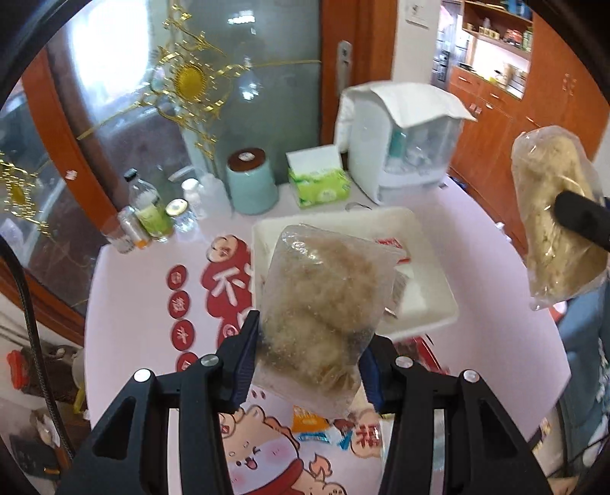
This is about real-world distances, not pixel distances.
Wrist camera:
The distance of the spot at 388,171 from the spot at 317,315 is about 448 mm.
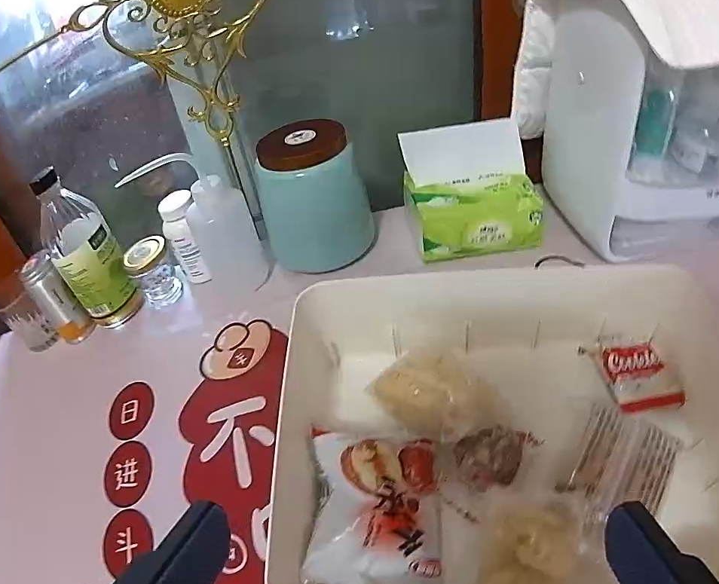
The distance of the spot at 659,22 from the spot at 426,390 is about 324 mm.
